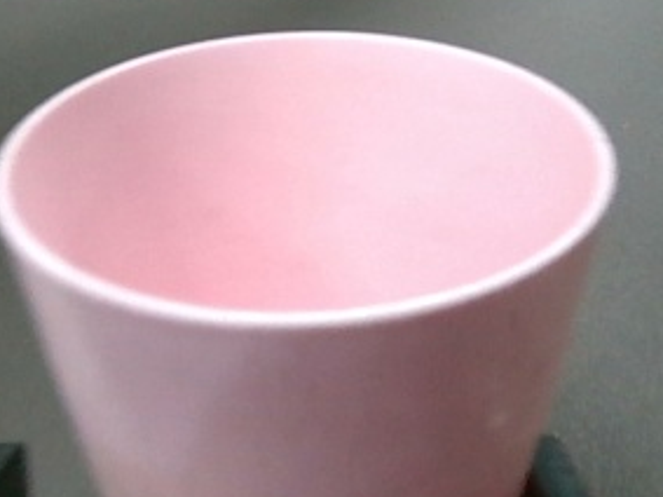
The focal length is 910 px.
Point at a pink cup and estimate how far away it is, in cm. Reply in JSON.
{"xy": [303, 252], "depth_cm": 15.3}
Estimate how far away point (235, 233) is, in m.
0.147
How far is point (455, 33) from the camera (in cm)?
38.6
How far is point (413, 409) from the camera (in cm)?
9.2
